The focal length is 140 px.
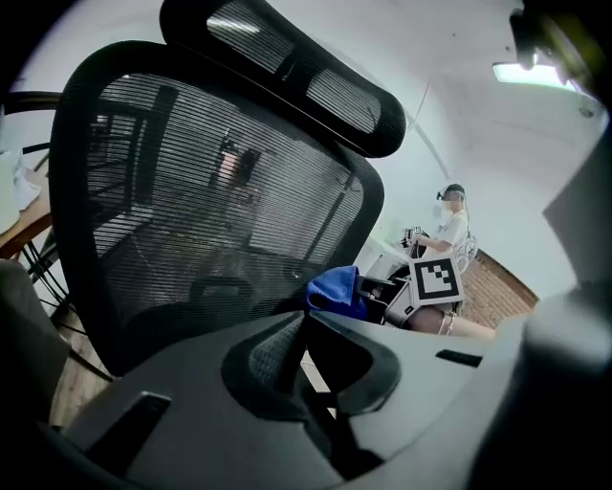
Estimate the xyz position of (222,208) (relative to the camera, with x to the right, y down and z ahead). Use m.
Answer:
(-0.102, -0.043, 0.164)

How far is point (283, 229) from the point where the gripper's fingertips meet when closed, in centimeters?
14.1

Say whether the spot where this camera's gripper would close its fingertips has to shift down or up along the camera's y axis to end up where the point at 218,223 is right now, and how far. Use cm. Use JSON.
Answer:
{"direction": "up", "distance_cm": 7.8}

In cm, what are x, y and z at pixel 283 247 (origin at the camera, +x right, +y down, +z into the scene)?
(-3.4, 0.8, 23.4)

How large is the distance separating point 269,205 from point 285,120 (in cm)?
12.1

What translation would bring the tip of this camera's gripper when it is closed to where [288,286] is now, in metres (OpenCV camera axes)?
(-0.038, 0.030, 0.155)

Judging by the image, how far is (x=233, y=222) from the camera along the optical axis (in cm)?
17.9

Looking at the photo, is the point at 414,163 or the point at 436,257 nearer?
the point at 436,257

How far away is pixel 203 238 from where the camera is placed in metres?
0.162

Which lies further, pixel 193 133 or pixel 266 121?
pixel 266 121

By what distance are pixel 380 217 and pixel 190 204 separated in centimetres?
187.1

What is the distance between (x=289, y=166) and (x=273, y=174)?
28 millimetres

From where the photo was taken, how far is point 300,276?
0.899ft

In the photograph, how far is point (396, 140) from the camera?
187mm

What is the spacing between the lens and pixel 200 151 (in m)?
0.126

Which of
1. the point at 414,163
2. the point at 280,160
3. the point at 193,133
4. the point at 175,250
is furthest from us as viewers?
the point at 414,163

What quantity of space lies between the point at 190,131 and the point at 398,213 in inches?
82.35

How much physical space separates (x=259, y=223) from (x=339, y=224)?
0.162 m

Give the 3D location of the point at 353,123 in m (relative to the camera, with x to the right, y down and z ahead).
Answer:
(0.077, -0.186, 0.182)

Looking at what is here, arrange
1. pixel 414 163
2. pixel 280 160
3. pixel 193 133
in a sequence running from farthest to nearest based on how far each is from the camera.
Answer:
pixel 414 163, pixel 280 160, pixel 193 133

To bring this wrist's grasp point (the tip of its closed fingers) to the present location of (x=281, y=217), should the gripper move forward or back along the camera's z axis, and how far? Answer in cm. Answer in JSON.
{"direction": "forward", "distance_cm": 10.5}

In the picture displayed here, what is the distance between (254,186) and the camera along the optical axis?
17.7cm

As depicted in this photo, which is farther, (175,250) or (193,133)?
(175,250)

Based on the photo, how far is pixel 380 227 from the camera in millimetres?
1727

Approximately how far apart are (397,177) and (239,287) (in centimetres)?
186.8

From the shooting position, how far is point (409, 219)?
5.840 ft

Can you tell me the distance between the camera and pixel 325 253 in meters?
0.293
